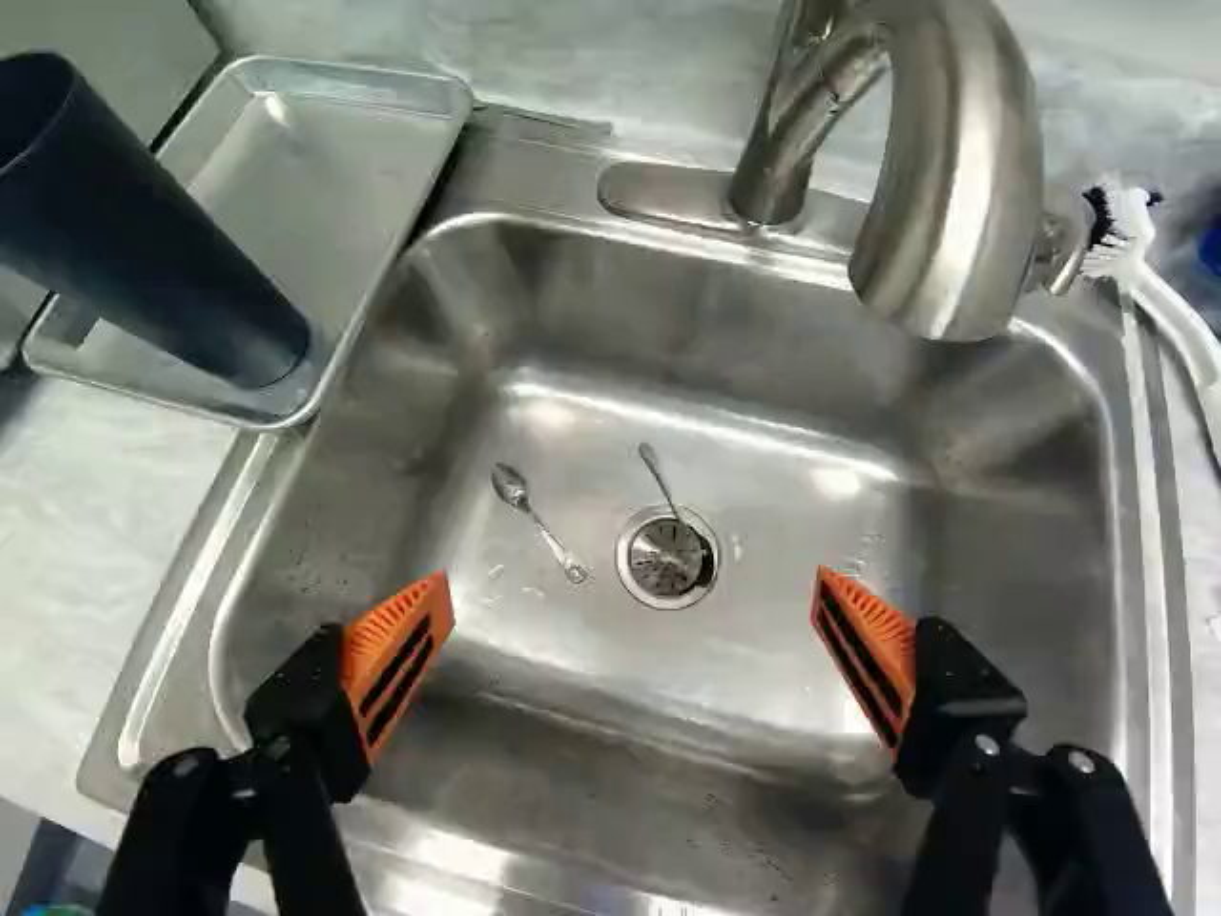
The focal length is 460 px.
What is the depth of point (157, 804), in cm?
9.1
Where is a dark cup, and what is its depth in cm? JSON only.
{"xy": [163, 285], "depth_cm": 22.6}
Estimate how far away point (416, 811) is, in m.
0.254
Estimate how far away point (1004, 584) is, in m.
0.349
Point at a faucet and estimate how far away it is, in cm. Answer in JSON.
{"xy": [956, 233], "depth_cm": 12.9}
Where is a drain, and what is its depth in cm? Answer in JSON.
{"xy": [668, 558], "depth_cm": 49.7}
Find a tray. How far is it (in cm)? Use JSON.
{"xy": [311, 161], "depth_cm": 38.3}
